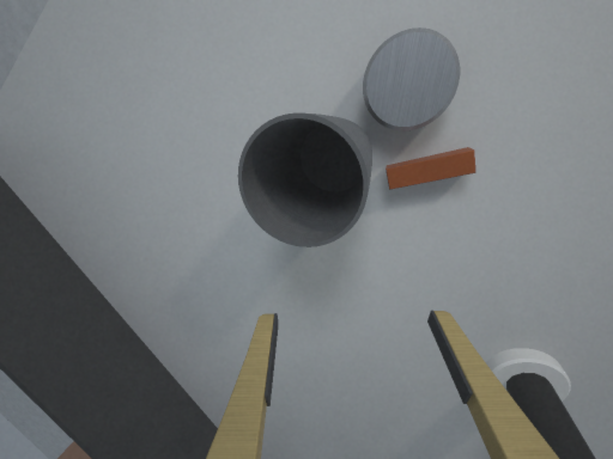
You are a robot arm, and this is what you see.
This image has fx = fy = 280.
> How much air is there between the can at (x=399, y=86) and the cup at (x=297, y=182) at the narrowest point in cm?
1.6
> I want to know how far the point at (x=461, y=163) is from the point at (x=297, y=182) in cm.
17.0
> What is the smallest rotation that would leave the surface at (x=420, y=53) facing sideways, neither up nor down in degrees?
90
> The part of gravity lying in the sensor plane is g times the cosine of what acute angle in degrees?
62
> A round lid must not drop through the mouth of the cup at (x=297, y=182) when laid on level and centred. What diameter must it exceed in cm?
9.1
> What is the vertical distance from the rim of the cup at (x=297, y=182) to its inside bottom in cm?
14.0
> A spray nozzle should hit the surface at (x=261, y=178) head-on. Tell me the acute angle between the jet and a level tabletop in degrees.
1
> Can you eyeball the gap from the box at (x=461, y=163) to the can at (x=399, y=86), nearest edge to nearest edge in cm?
3.3
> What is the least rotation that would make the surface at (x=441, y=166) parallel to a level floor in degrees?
0
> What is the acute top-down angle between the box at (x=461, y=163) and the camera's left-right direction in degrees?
16
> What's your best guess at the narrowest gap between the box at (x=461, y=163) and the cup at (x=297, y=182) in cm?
1.5
